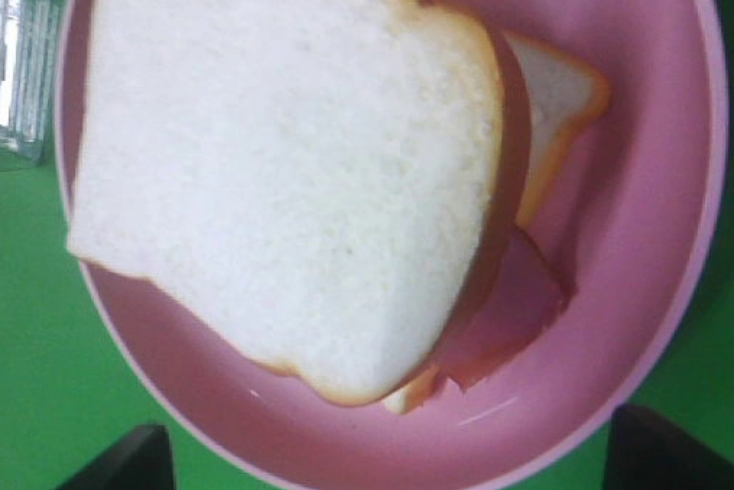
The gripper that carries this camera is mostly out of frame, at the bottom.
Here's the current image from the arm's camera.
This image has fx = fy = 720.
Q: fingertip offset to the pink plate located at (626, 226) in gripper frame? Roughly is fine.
Right 7cm, up 2cm and forward 8cm
